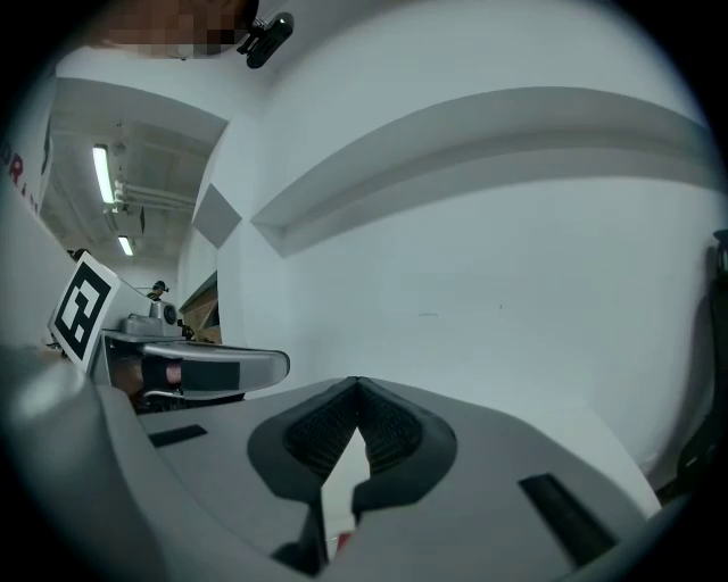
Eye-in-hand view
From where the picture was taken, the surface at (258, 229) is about 0.633 m away.
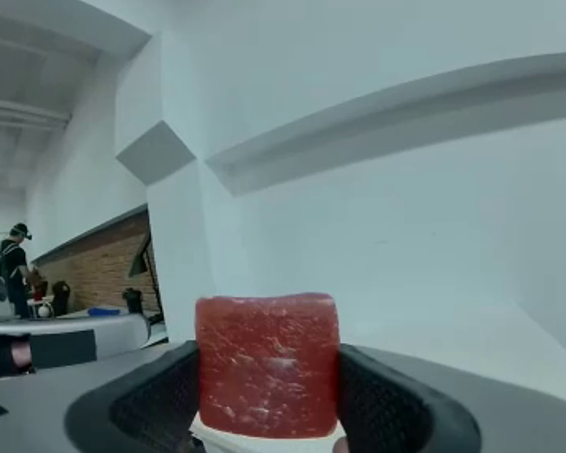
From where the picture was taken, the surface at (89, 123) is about 1.627 m away.
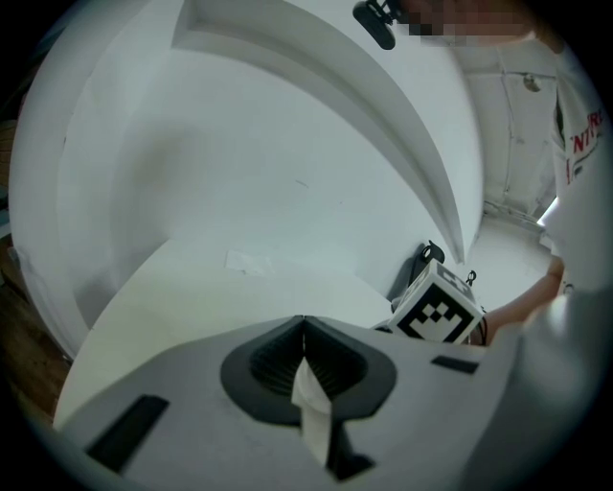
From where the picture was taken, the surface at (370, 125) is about 0.450 m away.
